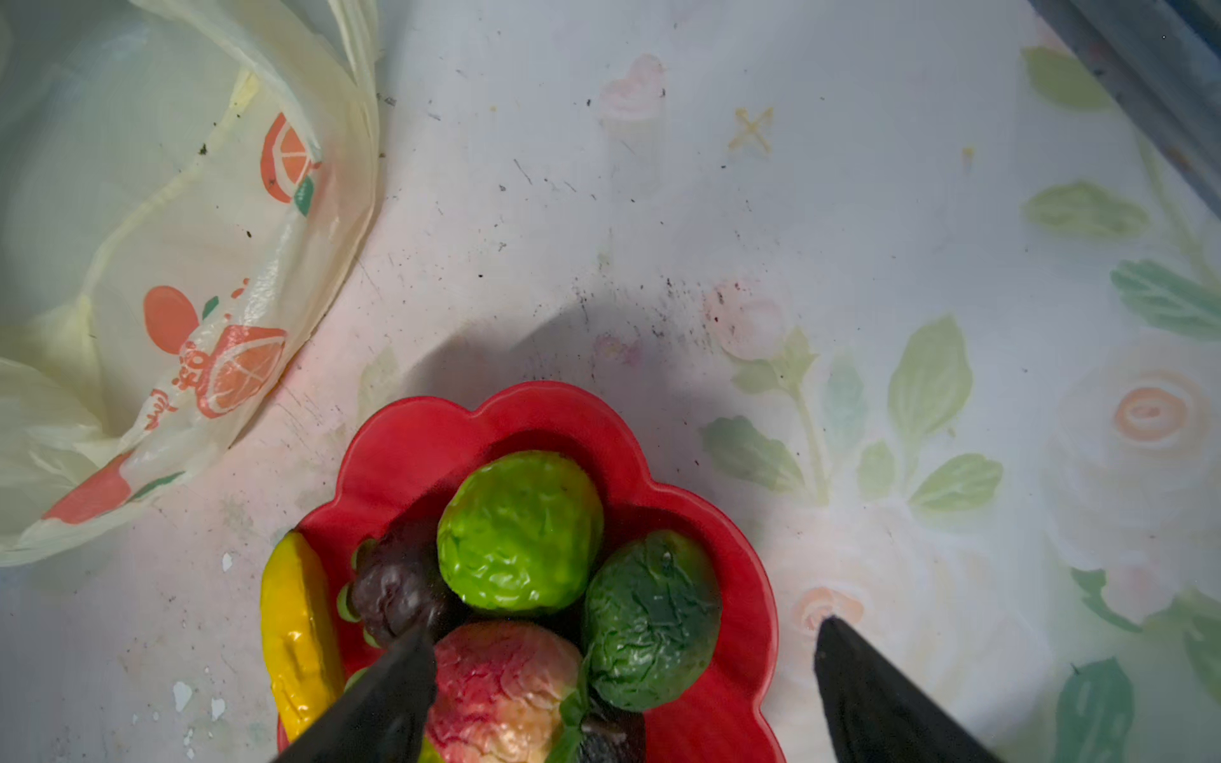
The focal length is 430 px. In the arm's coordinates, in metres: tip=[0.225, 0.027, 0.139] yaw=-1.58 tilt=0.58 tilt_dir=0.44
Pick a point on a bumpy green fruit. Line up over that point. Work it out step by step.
Bumpy green fruit: at (519, 531)
Spot straight below the gripper: (672, 538)
Gap right in the image ≈ -0.056 m
Gap up in the image ≈ 0.003 m
Image right, in the arm's axes = (cos(yaw), sin(yaw)) = (cos(-1.58), sin(-1.58)) = (-0.009, -1.000)
Image up, in the arm's axes = (-sin(yaw), cos(yaw)) = (1.000, -0.009)
Move = gap right * image right + gap up * image up = -0.056 * (-0.009, -1.000) + 0.003 * (1.000, -0.009) = (0.004, 0.056) m
New position = tip + move = (0.225, 0.027) + (0.004, 0.056) = (0.229, 0.083) m
Distance to move = sqrt(0.004^2 + 0.056^2) = 0.056 m
Already lined up (within 0.02 m)? 0.056 >= 0.02, so no
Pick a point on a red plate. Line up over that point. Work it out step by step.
Red plate: at (421, 443)
Spot straight below the gripper: (672, 538)
Gap right in the image ≈ -0.130 m
Gap up in the image ≈ 0.033 m
Image right, in the arm's axes = (cos(yaw), sin(yaw)) = (cos(-1.58), sin(-1.58)) = (-0.009, -1.000)
Image up, in the arm's axes = (-sin(yaw), cos(yaw)) = (1.000, -0.009)
Move = gap right * image right + gap up * image up = -0.130 * (-0.009, -1.000) + 0.033 * (1.000, -0.009) = (0.034, 0.130) m
New position = tip + move = (0.225, 0.027) + (0.034, 0.130) = (0.259, 0.157) m
Distance to move = sqrt(0.034^2 + 0.130^2) = 0.134 m
Already lined up (within 0.02 m)? 0.134 >= 0.02, so no
